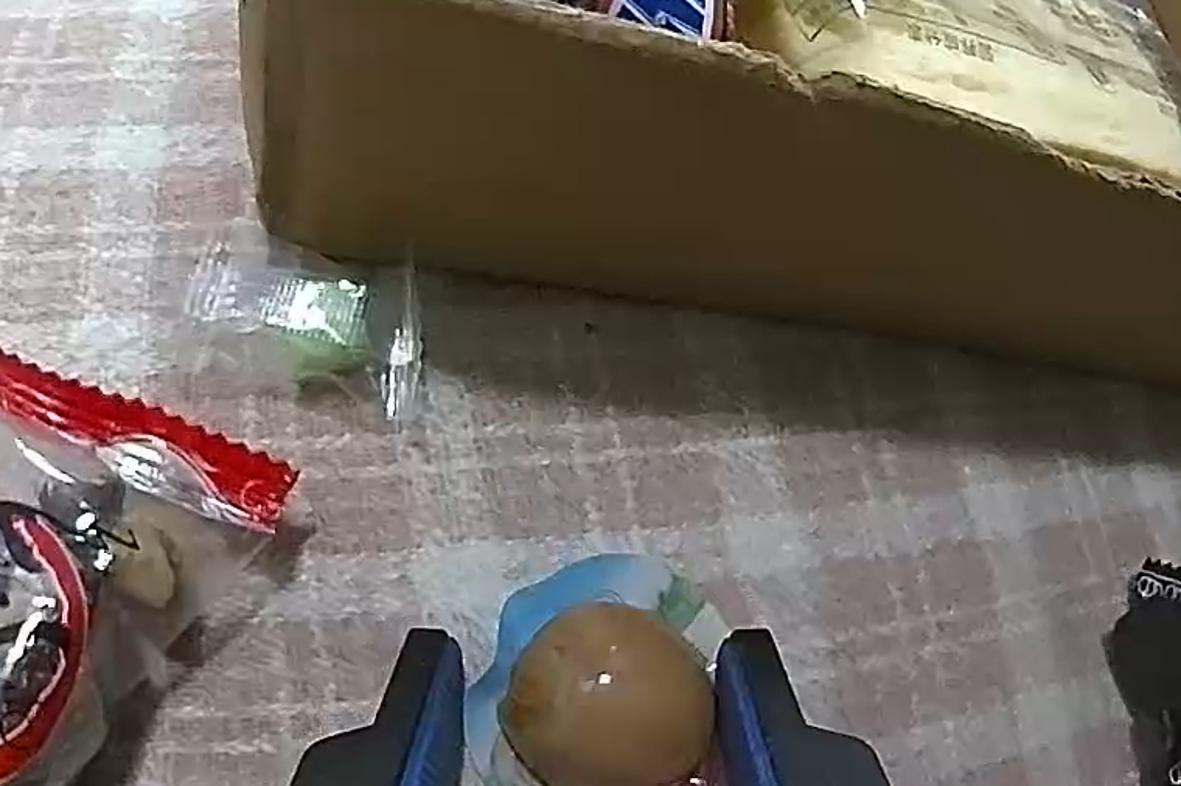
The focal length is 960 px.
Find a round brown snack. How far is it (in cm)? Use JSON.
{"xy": [603, 707], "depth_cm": 11.7}
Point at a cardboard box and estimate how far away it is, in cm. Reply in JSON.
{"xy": [431, 118], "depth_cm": 11.2}
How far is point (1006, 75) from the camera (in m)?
0.15
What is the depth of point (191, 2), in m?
0.16
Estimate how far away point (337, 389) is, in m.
0.14
